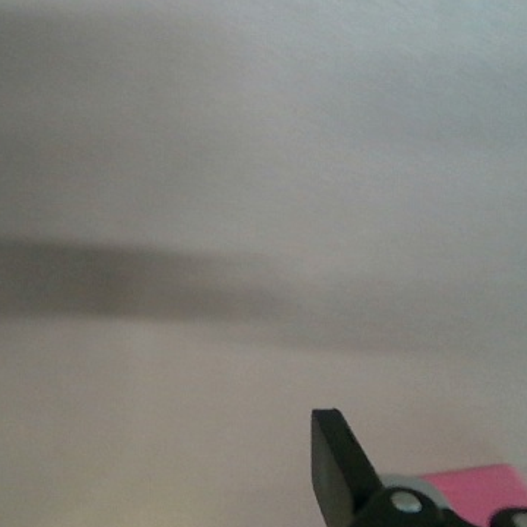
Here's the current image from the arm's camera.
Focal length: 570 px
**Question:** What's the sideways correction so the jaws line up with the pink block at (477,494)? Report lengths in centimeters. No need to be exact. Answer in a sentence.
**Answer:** In the left-right direction, the pink block at (477,494) is displaced from the claw by 15 centimeters to the right.

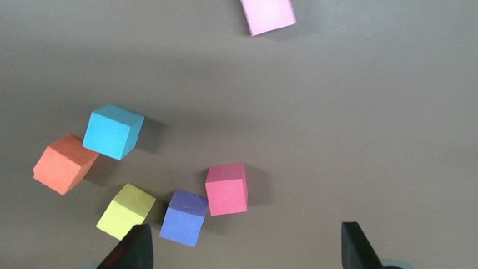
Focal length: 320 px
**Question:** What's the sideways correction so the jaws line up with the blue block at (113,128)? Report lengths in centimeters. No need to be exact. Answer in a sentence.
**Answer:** In the left-right direction, the blue block at (113,128) is displaced from the claw by 22 centimeters to the left.

